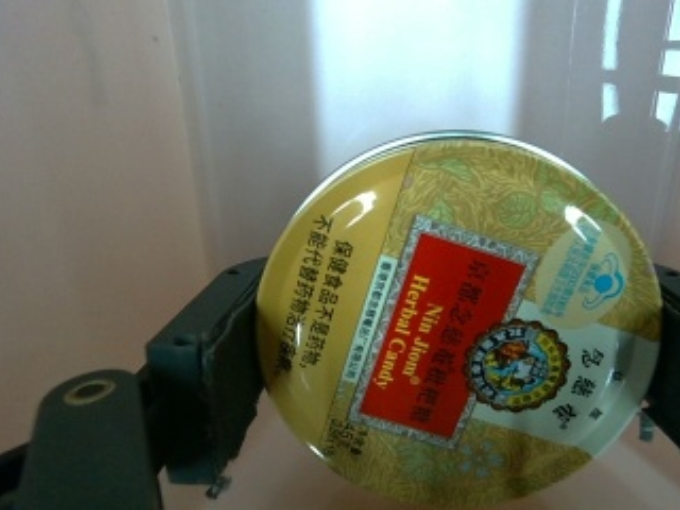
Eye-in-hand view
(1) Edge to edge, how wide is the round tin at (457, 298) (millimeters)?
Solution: 61 millimeters
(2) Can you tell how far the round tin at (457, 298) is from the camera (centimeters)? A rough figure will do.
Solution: 7 centimeters
